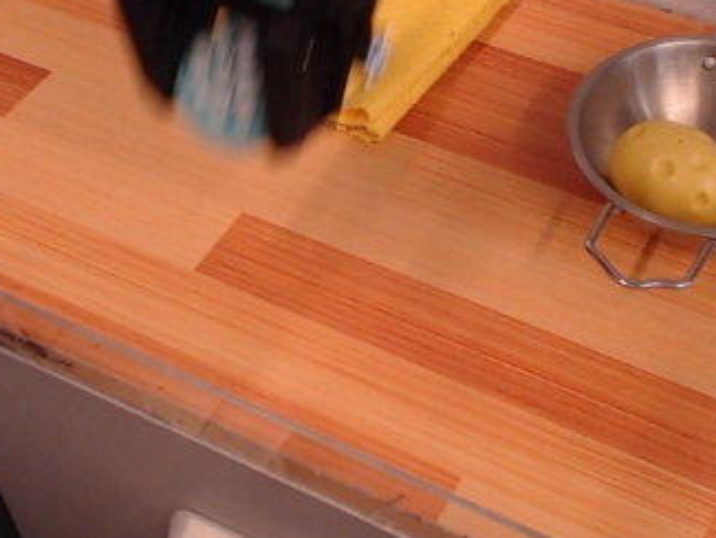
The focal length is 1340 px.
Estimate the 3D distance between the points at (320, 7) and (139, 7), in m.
0.06
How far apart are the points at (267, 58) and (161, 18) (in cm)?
4.6
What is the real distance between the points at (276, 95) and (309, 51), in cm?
2.0
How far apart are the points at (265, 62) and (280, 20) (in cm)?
1.5
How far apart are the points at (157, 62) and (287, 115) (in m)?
0.05
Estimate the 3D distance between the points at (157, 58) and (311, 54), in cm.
6.1
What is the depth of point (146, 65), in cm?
41.4
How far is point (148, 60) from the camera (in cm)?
41.2
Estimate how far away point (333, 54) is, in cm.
37.6
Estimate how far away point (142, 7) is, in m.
0.40
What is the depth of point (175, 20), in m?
0.41
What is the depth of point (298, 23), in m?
0.37
